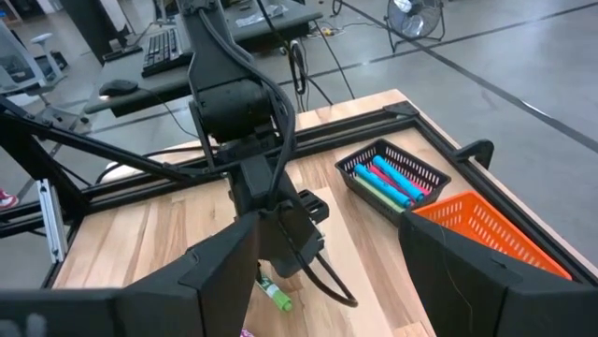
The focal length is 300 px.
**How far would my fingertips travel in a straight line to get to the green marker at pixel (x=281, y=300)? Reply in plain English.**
The fingertips are 32.9 cm from the green marker at pixel (x=281, y=300).

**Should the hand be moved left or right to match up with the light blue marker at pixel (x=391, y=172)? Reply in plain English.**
From what I can see, right.

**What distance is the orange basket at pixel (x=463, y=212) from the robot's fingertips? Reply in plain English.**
That's about 40.1 cm.

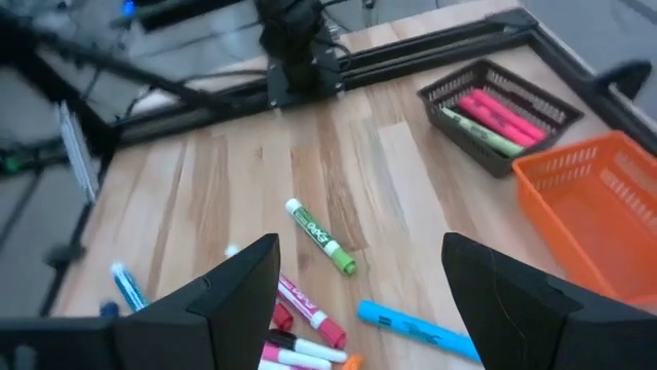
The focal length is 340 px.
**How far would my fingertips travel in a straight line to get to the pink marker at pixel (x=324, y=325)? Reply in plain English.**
The fingertips are 24.0 cm from the pink marker at pixel (x=324, y=325).

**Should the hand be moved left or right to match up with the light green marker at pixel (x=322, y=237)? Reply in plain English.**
From what I can see, left.

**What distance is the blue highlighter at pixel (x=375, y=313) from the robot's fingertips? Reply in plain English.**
That's about 23.2 cm.

